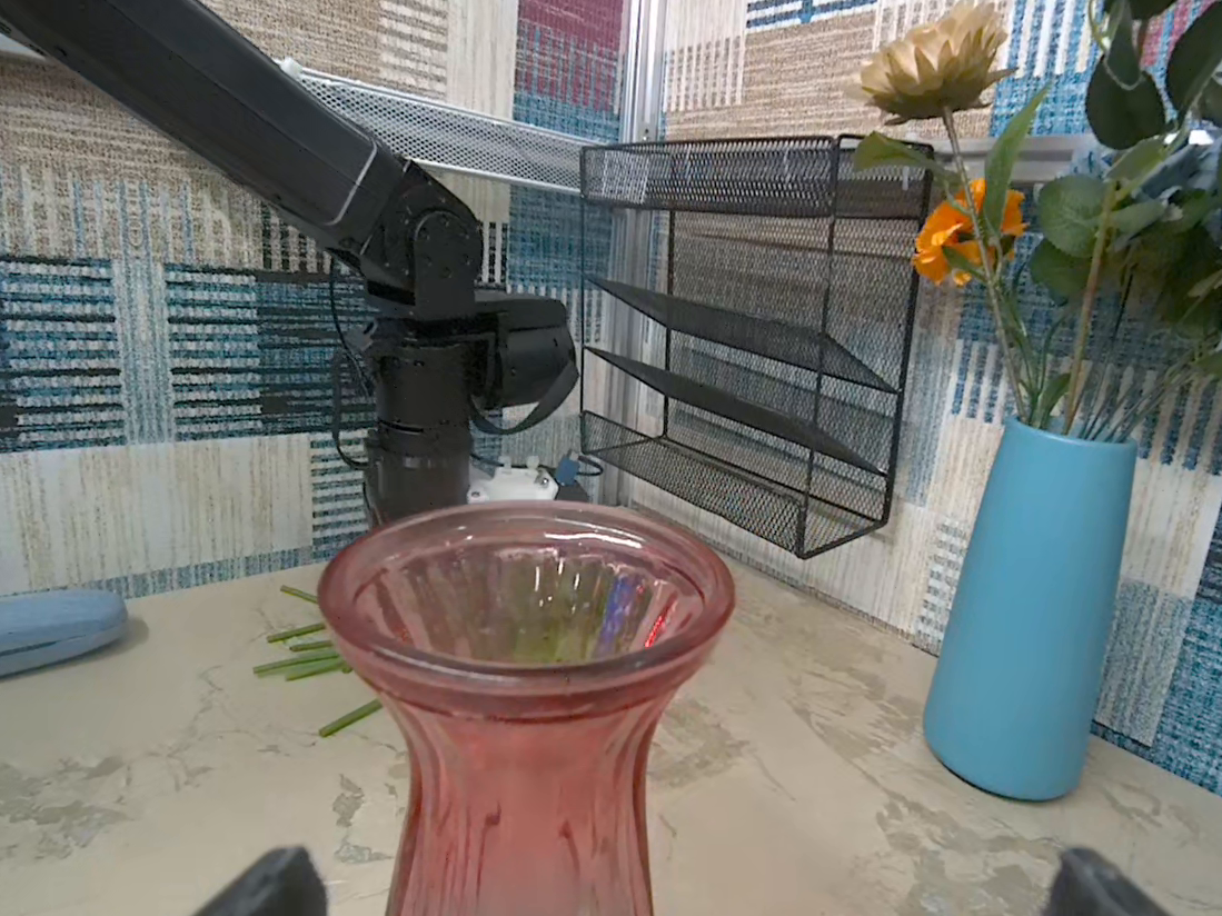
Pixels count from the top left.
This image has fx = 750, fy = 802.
> Which horizontal direction should the orange flower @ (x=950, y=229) be moved so that it is in the centre of the image, not off to one side?
left
> In the photo, compared with the blue vase, is the orange flower down or up?
up
> Which horizontal direction should the blue vase be moved so that it is in the centre of the image, not off to one side?
left
